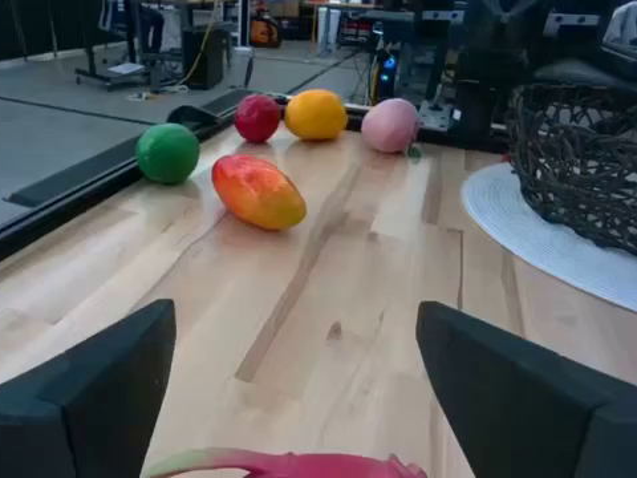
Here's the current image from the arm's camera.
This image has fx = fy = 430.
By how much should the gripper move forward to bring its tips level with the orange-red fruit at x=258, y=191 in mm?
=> 295 mm
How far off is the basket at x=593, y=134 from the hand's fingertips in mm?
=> 409 mm
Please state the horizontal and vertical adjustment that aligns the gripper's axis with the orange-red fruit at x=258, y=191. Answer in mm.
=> Left by 13 mm and down by 36 mm
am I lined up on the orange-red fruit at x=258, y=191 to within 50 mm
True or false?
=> True
